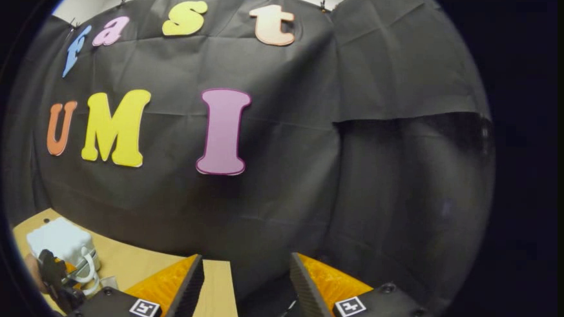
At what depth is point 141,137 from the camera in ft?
2.07

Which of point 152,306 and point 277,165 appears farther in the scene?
point 277,165

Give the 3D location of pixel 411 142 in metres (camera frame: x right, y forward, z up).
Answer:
(0.416, 0.587, 0.070)

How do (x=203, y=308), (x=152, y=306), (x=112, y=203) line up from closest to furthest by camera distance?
(x=152, y=306) → (x=203, y=308) → (x=112, y=203)

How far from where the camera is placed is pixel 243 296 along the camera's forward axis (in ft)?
2.45

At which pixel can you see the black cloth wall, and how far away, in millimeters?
[286, 175], 792 millimeters

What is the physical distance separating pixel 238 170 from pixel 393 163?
0.53m

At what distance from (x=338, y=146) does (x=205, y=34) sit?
758mm

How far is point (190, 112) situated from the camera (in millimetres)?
675

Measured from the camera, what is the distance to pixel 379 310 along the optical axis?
61mm

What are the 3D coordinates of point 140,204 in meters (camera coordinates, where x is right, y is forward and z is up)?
(-0.505, 0.623, -0.181)

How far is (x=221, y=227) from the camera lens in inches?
28.12

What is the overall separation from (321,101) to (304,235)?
62.9 cm

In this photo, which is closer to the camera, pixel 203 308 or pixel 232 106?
pixel 203 308

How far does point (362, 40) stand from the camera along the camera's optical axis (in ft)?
2.33

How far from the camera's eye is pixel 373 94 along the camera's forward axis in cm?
69.2

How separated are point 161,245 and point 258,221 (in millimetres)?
397

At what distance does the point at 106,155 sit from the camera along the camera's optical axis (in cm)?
58.6

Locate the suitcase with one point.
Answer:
(61, 239)
